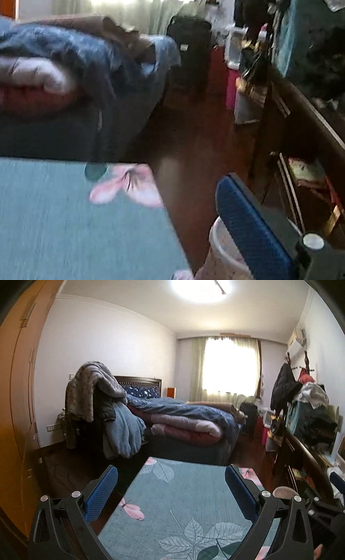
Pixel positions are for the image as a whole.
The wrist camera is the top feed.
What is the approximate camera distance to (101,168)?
640 mm

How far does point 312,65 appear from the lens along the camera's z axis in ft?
2.98

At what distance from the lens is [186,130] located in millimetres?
2225

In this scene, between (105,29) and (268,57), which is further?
(268,57)

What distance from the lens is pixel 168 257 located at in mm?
443

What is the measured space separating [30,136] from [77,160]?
158 millimetres

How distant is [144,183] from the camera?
2.032 ft

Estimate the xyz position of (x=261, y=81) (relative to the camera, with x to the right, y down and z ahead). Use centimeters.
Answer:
(59.2, -36.0, 191.8)

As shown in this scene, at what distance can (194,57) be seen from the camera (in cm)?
293.0

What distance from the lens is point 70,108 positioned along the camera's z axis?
32.95 inches

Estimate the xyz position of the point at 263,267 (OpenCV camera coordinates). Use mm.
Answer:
(31, 41, 90)

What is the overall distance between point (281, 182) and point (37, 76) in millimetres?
892

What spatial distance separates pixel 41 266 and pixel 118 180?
0.875ft

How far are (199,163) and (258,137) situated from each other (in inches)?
15.48

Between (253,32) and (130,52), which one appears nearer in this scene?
(130,52)

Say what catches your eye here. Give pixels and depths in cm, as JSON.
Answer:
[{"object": "dark wooden sideboard", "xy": [323, 154], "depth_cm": 73.0}, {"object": "teal floral cloth", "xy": [34, 238], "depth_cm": 41.8}]

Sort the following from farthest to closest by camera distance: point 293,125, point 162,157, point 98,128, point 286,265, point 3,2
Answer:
point 3,2 → point 162,157 → point 293,125 → point 98,128 → point 286,265

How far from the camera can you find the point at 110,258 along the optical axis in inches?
16.52
